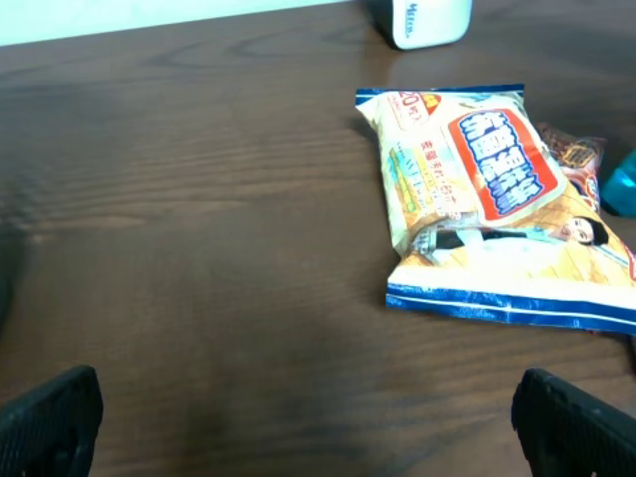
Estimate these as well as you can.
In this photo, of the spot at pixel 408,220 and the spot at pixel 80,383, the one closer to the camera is the spot at pixel 80,383.
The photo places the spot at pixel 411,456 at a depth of 20 centimetres.
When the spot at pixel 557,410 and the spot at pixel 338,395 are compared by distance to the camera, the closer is the spot at pixel 557,410.
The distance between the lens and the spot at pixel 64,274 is 27 centimetres.
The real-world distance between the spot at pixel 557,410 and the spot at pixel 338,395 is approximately 15 centimetres.
